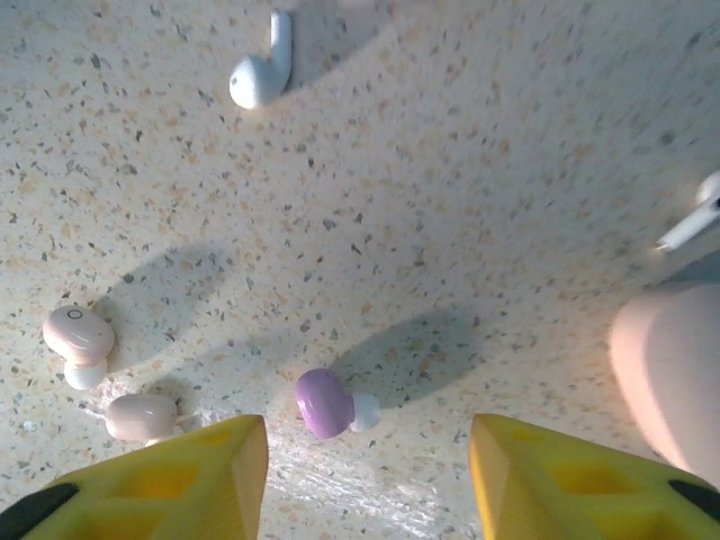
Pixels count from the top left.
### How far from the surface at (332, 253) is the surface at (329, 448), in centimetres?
6.4 cm.

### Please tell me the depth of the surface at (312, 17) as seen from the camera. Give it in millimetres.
144 mm.

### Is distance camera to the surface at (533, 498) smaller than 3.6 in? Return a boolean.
True

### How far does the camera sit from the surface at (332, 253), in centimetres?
14.4 cm.

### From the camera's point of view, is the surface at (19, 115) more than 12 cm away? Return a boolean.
True

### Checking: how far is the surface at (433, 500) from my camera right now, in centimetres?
14.3 cm.

